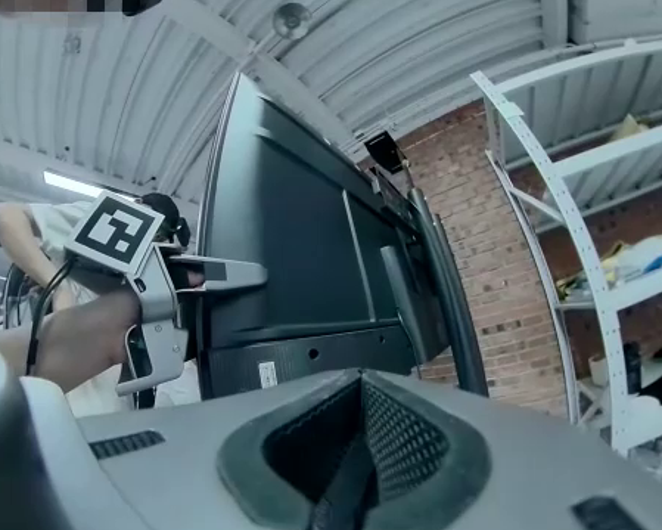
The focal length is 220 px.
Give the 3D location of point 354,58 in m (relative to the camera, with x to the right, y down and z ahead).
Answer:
(0.127, -1.502, 1.266)

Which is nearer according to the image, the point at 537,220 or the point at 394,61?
the point at 537,220

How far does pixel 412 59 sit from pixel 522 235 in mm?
1506

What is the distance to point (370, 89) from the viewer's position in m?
1.516

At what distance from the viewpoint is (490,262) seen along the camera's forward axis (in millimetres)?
1059

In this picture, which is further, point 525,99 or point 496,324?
point 496,324

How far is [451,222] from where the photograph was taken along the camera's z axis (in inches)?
49.02

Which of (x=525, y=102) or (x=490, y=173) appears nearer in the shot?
(x=525, y=102)

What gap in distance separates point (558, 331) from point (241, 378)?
4.240ft

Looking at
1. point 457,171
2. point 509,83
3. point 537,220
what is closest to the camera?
point 509,83

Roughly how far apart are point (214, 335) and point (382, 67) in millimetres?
1992

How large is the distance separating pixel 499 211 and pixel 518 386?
98.4cm

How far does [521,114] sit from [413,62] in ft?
4.168

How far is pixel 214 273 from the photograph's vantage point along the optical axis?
18.8 cm

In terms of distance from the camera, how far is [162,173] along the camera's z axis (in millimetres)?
2060

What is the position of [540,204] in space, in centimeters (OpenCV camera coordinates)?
(78.4, -23.4, 61.2)

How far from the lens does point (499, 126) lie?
2.509 ft

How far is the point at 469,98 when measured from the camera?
1.216m

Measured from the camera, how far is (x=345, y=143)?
1837 millimetres

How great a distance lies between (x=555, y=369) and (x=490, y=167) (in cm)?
122.7

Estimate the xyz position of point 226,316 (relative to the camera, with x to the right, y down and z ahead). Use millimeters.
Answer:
(-103, 50, 208)

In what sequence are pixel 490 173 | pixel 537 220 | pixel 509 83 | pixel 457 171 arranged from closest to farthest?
pixel 509 83 < pixel 537 220 < pixel 490 173 < pixel 457 171

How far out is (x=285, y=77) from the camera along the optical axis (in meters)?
1.292
